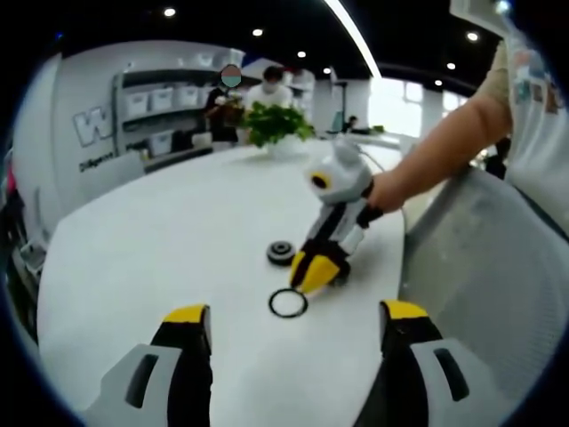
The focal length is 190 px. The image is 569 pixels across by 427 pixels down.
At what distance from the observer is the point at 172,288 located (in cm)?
21.9

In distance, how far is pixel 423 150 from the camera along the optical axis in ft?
0.75

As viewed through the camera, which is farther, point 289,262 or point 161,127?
point 161,127

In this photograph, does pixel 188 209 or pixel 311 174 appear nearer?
pixel 311 174

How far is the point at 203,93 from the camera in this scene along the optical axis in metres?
1.76

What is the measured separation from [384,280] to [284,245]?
0.16 metres

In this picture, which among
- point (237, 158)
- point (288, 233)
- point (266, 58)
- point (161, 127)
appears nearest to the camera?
point (288, 233)

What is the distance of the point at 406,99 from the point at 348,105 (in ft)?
5.32

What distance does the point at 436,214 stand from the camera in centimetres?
27.6

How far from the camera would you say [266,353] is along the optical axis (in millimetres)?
156

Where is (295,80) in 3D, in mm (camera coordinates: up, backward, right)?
(3050, -3377, 86)

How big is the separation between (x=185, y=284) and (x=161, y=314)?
6.1 cm

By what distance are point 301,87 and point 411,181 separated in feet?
13.90

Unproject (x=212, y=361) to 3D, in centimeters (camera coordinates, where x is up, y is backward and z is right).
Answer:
(-14.6, -14.0, -8.2)

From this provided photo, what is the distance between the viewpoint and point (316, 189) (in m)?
0.25

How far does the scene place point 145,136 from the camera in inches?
69.39

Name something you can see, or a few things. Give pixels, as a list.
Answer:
- ring [271,304]

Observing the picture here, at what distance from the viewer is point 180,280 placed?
235 millimetres
